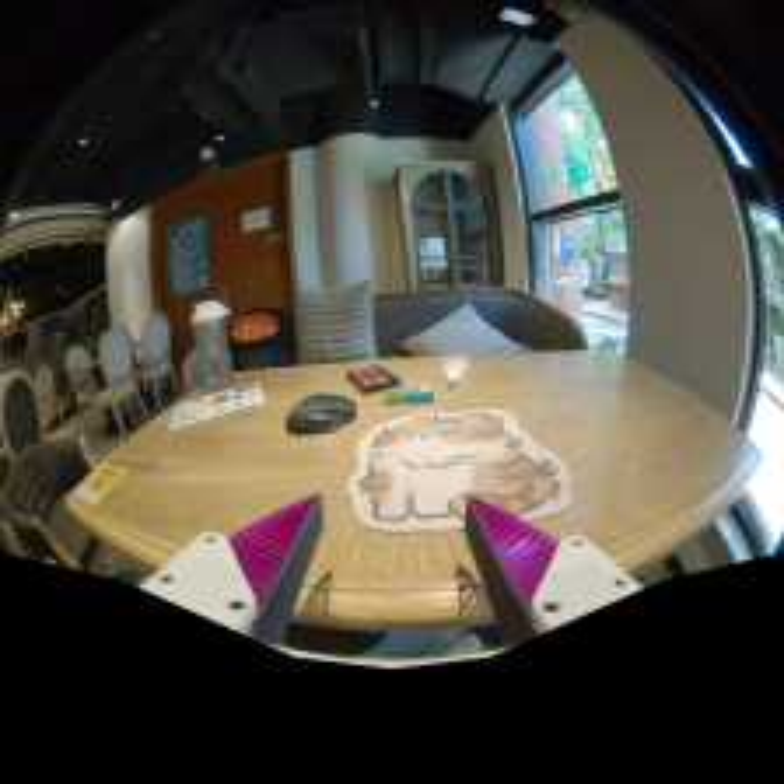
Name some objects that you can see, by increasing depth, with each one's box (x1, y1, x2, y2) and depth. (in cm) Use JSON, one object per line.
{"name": "cat-shaped placemat", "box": [346, 410, 570, 532], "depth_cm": 34.0}
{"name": "black computer mouse", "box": [287, 392, 357, 434], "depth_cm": 46.9}
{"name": "red and black box", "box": [346, 364, 399, 392], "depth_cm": 61.1}
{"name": "small white figurine", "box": [441, 354, 469, 388], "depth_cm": 61.1}
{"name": "white paper sheet", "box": [168, 382, 266, 430], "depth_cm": 62.4}
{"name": "clear plastic bottle", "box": [192, 301, 234, 388], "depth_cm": 62.5}
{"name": "chair", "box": [228, 308, 290, 371], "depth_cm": 138.9}
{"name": "striped cushion", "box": [399, 304, 528, 357], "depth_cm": 144.2}
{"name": "brown sofa", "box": [231, 287, 588, 368], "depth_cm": 149.7}
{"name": "striped cushion", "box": [294, 280, 378, 364], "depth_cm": 154.5}
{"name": "wooden display cabinet", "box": [396, 161, 504, 290], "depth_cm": 228.3}
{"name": "chair", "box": [140, 312, 182, 410], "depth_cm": 259.6}

